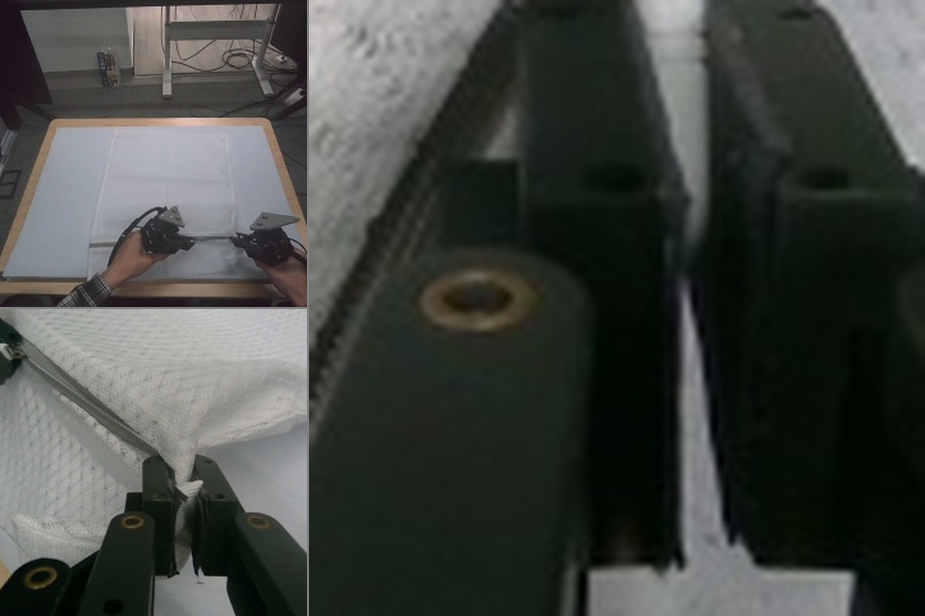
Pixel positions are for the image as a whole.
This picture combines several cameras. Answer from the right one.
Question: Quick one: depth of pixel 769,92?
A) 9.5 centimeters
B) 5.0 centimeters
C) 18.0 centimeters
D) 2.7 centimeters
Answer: A

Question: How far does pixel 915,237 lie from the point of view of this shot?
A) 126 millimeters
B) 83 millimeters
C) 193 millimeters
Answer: B

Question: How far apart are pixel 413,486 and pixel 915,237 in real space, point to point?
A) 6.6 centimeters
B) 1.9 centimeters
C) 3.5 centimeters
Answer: C

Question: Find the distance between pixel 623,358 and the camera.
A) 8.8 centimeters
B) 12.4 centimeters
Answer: A

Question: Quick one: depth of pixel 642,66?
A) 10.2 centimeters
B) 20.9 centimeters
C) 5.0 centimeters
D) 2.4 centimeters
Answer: A

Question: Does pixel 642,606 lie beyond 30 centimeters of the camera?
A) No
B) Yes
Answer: A

